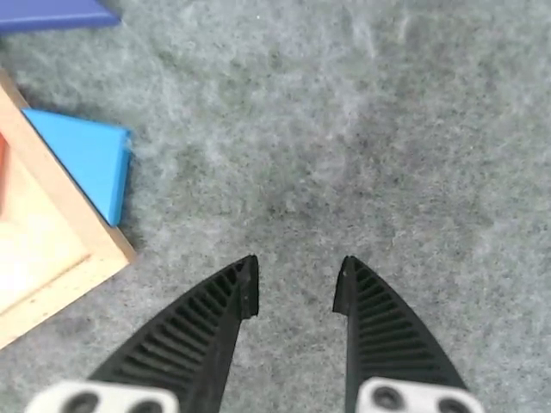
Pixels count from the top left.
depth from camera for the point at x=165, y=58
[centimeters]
13.7 centimeters.
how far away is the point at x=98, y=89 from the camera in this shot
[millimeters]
138 millimeters.
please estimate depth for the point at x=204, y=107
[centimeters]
13.9 centimeters.
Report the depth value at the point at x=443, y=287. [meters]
0.151 meters.
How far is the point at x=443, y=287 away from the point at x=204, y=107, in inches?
4.4 inches.
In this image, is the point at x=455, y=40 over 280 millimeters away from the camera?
No.
